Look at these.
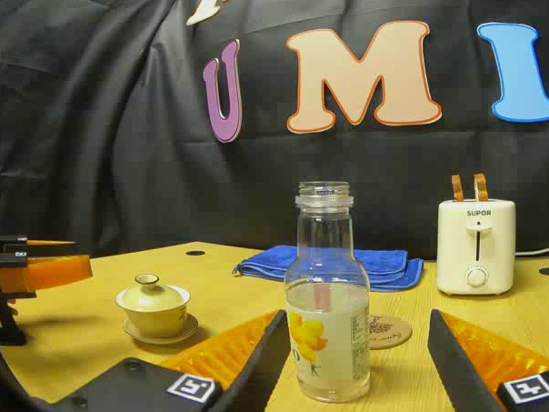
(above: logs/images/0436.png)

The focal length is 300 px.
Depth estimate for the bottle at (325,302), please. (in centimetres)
17.0 centimeters
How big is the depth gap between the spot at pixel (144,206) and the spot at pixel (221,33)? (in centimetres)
24.8 centimeters
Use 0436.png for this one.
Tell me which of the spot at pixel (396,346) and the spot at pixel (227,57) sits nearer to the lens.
the spot at pixel (396,346)
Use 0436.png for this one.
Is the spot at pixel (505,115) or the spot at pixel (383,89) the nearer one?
the spot at pixel (505,115)
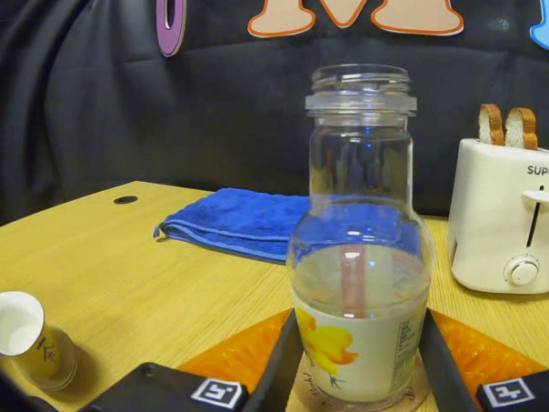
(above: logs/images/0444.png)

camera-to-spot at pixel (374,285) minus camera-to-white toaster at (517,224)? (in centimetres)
-8.8 centimeters
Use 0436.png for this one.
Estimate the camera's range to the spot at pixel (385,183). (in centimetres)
60.4 centimeters
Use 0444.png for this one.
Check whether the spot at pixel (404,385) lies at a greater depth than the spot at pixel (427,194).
no
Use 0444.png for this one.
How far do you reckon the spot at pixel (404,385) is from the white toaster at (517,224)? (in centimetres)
17.5 centimeters
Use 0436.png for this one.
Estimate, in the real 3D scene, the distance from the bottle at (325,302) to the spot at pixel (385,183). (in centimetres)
50.1 centimeters
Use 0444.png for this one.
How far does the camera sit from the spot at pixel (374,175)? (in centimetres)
8.8 centimeters
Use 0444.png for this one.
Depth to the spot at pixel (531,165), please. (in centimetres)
15.8 centimeters
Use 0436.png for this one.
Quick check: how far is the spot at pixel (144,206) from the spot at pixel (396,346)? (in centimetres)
105.5 centimeters
